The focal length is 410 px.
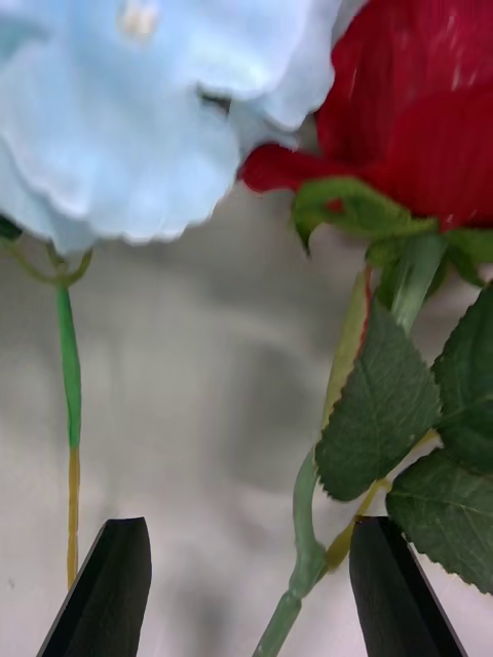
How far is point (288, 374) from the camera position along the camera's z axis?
12.3 cm

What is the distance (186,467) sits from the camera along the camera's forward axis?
0.406ft

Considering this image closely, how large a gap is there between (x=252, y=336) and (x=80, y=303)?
5.9 cm

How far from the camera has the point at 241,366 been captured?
12.5 centimetres

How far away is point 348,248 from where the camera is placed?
12.5 centimetres

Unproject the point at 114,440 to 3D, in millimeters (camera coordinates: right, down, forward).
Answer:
(-40, 35, 128)

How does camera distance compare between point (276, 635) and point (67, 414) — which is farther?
point (67, 414)

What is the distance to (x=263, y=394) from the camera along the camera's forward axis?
123 mm

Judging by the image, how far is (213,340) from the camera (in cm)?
12.8

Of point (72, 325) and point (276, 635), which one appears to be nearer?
point (276, 635)

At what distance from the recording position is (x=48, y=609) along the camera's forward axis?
12.4cm

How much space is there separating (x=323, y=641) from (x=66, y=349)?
117 mm

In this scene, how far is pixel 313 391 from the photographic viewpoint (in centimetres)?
12.1

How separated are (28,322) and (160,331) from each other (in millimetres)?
47

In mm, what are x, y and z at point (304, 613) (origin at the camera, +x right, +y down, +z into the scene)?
(18, 81, 114)

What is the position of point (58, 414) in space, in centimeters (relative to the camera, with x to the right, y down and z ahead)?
(-6.0, 2.8, 13.2)

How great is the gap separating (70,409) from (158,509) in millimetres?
43

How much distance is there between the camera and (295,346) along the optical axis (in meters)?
0.124

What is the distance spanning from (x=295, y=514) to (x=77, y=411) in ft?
0.247

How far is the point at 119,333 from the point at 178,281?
26mm
